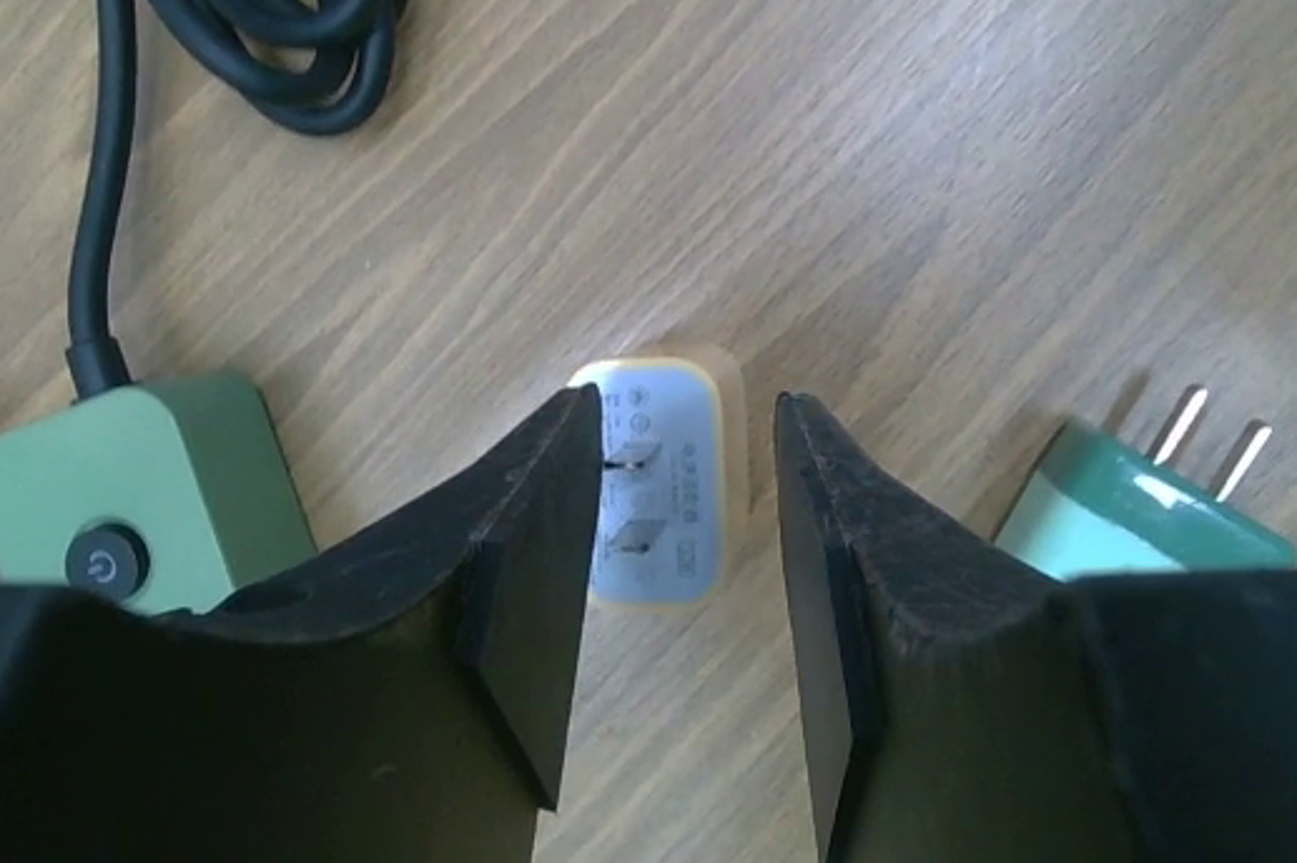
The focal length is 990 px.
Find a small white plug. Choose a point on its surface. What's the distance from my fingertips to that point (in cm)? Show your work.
Where the fingertips would meet: pixel (685, 407), depth ≈ 14.9 cm
Small white plug: pixel (668, 500), depth ≈ 16.1 cm
Forward = object depth - fingertip depth = 16.1 - 14.9 = 1.2 cm
Right of the fingertips ≈ -0.3 cm
Down from the fingertips ≈ 1.6 cm
Distance = sqrt(forward^2 + right^2 + down^2) = sqrt(1.2^2 + (-0.3)^2 + 1.6^2) = 2.0 cm
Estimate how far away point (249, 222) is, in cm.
21.1
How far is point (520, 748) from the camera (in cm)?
9.6
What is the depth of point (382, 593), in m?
0.075
